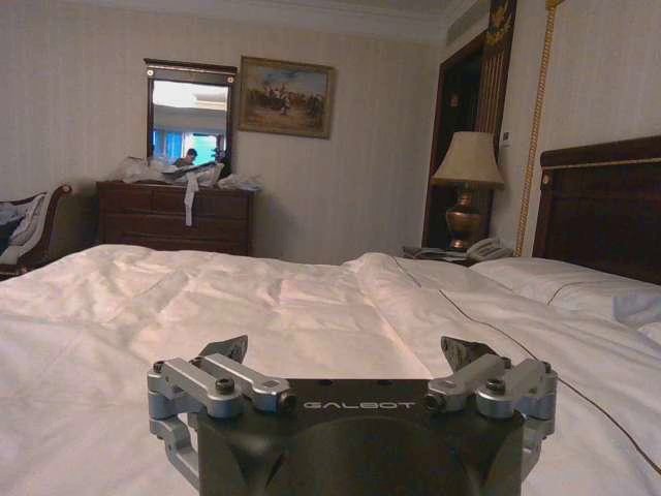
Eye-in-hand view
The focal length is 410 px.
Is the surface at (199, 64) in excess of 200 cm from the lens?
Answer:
Yes
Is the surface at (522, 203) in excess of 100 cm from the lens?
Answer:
Yes
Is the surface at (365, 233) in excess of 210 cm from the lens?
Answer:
Yes
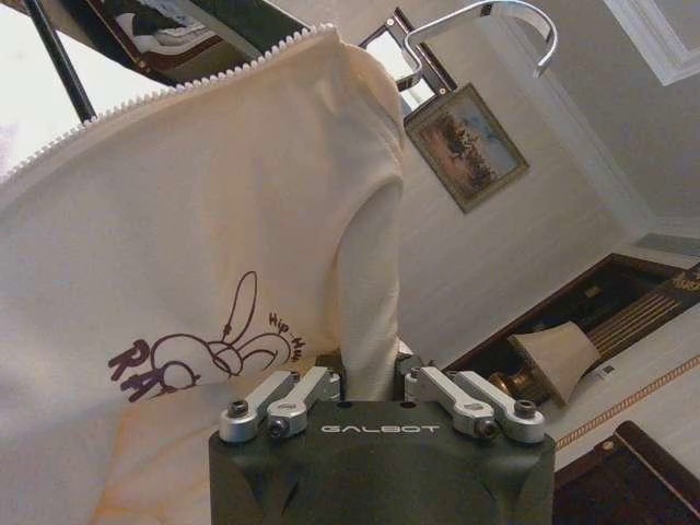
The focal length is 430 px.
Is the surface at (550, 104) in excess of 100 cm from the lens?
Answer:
Yes
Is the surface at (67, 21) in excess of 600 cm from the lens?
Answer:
No
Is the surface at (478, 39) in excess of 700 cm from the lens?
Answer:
No
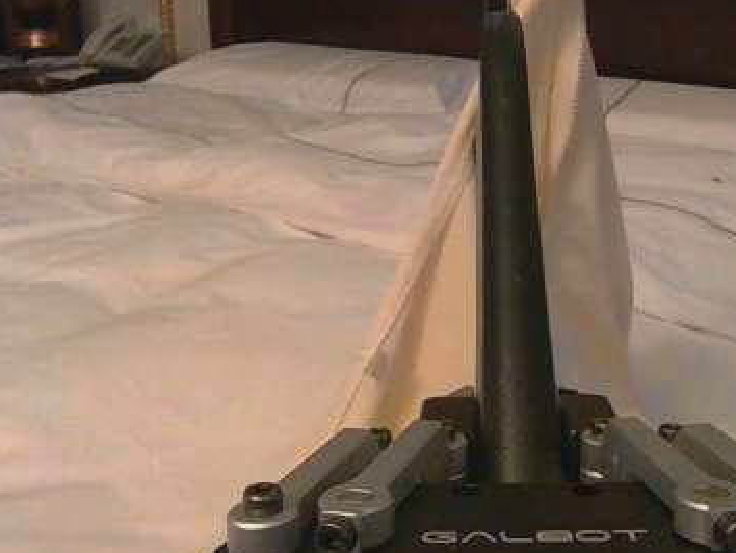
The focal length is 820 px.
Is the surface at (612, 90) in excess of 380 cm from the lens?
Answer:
No
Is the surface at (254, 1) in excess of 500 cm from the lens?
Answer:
No
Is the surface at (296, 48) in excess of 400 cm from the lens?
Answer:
No
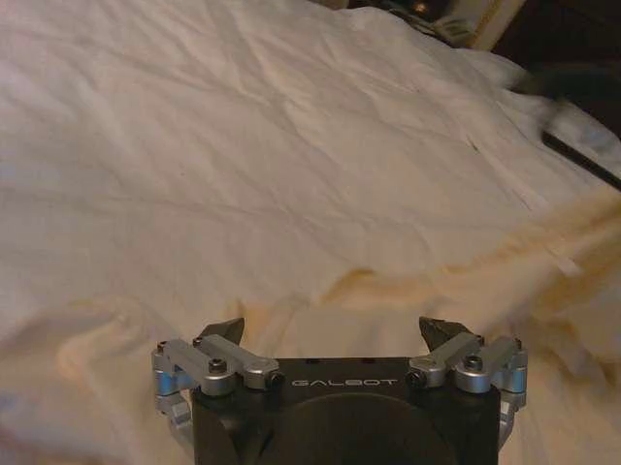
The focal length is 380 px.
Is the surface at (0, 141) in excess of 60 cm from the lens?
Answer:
No
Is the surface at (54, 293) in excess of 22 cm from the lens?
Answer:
Yes
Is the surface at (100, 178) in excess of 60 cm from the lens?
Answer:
No
